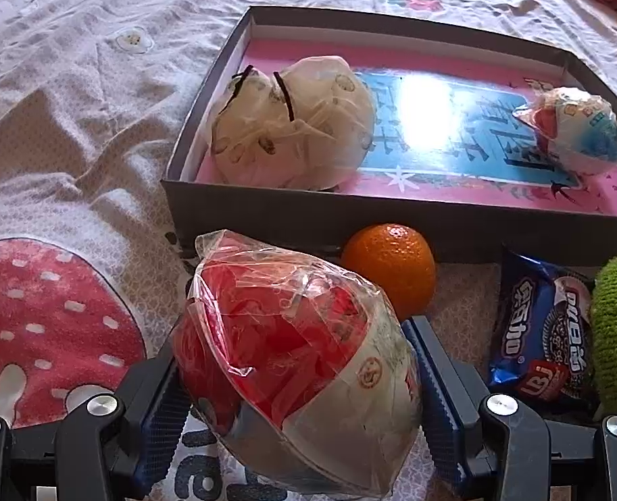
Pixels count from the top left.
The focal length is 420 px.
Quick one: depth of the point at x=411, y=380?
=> About 8.5 centimetres.
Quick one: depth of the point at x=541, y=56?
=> About 30.6 centimetres.
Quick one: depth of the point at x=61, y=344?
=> About 13.4 centimetres.
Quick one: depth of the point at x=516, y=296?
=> About 15.4 centimetres.
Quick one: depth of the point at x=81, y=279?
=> About 14.9 centimetres.
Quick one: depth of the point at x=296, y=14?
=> About 30.1 centimetres.
